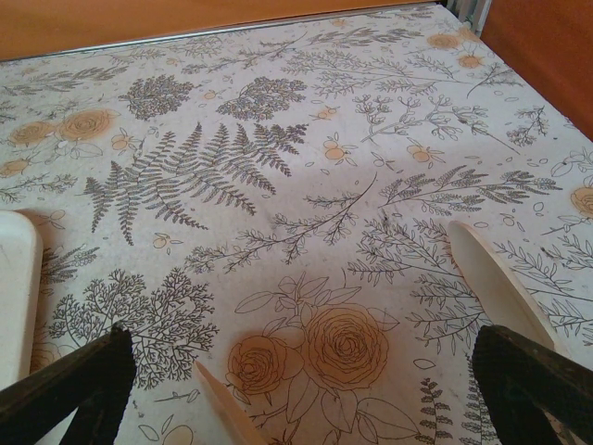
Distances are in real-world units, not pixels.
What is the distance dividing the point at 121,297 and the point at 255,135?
138 millimetres

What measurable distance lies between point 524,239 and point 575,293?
0.115 feet

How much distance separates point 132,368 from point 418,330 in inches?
4.89

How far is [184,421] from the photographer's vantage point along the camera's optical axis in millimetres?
148

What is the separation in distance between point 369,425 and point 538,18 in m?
0.383

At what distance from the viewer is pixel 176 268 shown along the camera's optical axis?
194mm

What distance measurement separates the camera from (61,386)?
0.227 feet

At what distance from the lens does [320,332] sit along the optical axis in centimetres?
16.9

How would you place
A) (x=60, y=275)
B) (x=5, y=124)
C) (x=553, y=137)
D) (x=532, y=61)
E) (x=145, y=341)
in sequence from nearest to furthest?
(x=145, y=341), (x=60, y=275), (x=553, y=137), (x=5, y=124), (x=532, y=61)

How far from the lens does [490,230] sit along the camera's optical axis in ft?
0.658

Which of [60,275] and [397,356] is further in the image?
[60,275]

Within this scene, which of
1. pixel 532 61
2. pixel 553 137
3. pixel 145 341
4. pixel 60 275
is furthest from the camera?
pixel 532 61

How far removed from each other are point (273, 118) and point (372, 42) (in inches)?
5.53

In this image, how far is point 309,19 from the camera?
37.1cm

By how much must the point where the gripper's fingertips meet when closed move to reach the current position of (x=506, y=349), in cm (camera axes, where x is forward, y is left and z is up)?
(-1.2, -4.7, 0.3)

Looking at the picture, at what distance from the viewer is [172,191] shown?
0.228 meters

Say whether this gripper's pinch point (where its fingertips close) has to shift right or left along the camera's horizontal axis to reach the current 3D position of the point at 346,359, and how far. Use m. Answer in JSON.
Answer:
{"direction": "right", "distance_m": 0.020}

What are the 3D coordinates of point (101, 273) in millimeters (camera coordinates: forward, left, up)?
(193, 106, -26)

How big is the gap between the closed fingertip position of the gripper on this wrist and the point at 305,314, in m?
0.080

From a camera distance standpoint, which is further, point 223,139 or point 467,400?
point 223,139

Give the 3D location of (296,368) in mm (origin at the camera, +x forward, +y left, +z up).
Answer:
(160, 1, -63)

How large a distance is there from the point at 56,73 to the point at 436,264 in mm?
357

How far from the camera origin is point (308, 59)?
320 millimetres

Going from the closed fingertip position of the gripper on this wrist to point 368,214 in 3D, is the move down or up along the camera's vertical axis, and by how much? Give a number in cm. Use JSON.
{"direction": "up", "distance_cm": 3.9}

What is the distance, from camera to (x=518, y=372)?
0.078 m

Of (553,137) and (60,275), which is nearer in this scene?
(60,275)

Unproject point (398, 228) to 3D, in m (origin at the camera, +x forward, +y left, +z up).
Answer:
(0.204, -0.057, -0.001)
